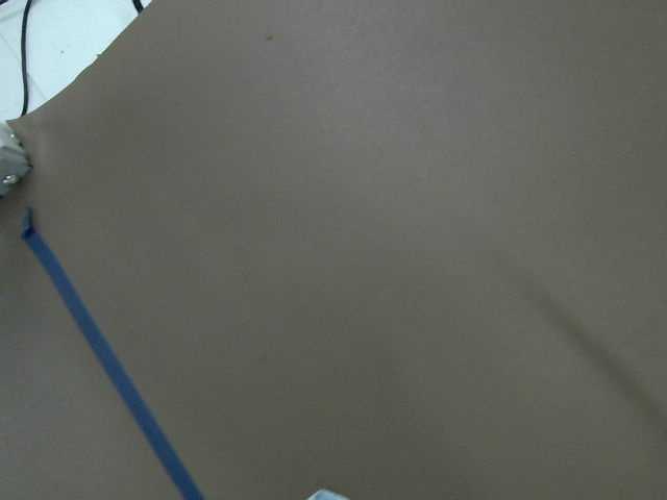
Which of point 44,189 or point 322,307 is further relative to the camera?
point 44,189

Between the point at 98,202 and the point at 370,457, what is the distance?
0.699 feet

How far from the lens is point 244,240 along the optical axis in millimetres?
262

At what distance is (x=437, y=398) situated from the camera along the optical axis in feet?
0.736

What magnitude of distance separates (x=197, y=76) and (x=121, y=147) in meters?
0.063

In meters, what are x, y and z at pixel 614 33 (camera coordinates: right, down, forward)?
(0.132, -0.101, 0.226)

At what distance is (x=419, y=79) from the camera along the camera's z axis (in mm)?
248

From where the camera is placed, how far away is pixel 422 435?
0.224 m

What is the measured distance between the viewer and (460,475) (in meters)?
0.217

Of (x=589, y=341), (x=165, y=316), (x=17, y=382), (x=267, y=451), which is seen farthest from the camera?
(x=17, y=382)

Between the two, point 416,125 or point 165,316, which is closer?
point 416,125

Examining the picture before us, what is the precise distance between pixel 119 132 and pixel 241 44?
92 mm

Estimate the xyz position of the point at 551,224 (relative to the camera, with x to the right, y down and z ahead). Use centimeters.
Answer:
(9.9, -1.1, 22.1)

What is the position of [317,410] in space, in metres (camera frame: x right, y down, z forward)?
(-0.009, 0.081, 0.239)

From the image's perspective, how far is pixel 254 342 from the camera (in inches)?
9.90

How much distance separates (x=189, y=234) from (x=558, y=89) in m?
0.205

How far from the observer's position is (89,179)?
29.4 centimetres

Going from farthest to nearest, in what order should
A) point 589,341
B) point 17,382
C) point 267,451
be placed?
point 17,382
point 267,451
point 589,341

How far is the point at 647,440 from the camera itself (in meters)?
0.199

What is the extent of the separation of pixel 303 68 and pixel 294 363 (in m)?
0.160

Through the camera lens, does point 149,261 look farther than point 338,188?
Yes

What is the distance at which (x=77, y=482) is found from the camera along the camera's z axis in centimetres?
26.8

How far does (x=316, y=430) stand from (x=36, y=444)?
0.170 metres
